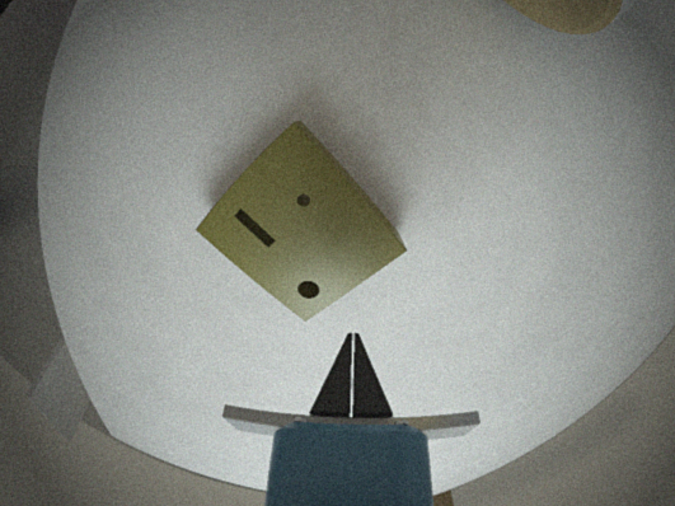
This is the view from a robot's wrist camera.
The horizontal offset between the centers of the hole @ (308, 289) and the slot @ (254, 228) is 0.04 m.
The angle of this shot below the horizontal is 61 deg.
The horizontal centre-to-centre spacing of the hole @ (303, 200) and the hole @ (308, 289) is 0.05 m.
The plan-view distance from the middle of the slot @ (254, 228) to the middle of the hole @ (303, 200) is 0.03 m.
